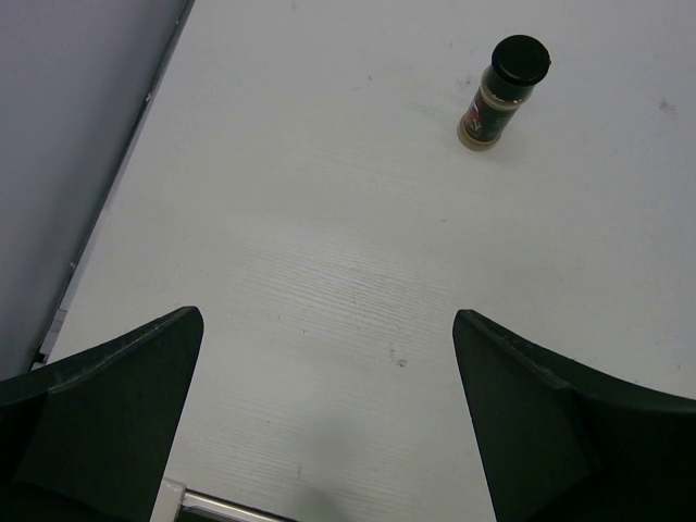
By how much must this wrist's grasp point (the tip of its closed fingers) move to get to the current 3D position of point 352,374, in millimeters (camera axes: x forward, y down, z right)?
(203, 72, 13)

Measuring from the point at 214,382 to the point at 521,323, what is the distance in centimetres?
26.3

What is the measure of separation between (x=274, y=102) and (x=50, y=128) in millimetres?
191

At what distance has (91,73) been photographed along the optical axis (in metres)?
0.374

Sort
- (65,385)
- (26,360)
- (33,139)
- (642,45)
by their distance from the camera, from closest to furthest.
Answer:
1. (65,385)
2. (33,139)
3. (26,360)
4. (642,45)

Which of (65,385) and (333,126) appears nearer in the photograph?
(65,385)

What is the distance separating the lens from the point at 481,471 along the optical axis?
1.101ft

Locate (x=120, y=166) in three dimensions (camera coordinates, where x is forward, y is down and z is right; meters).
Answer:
(0.424, -0.101, -0.225)

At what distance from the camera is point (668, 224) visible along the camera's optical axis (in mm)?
378

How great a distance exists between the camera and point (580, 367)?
9.3 cm

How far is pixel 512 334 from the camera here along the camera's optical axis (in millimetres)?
115

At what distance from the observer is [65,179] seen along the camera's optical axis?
37.9 centimetres

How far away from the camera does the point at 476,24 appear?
42.3 centimetres

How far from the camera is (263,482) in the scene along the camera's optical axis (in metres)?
0.335

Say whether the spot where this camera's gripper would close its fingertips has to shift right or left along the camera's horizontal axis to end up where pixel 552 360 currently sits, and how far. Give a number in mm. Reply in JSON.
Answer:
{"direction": "right", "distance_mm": 53}

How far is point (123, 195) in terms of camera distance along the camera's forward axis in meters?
0.387

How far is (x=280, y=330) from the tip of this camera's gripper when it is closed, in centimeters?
22.0

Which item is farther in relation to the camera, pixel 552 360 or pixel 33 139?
pixel 33 139

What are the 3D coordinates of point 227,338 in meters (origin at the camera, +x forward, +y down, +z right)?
(0.360, 0.060, -0.098)

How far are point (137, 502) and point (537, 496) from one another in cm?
9.4

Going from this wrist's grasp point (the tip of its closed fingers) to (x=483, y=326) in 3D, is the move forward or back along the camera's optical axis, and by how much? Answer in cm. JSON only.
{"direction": "back", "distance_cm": 2.7}

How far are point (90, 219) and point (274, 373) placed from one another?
247mm

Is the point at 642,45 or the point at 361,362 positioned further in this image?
the point at 642,45

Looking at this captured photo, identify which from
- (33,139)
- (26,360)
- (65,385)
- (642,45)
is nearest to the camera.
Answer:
(65,385)

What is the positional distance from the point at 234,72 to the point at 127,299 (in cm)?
23.8

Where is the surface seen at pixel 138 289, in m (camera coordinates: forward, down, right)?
(0.369, 0.019, -0.179)

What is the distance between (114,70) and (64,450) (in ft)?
1.395
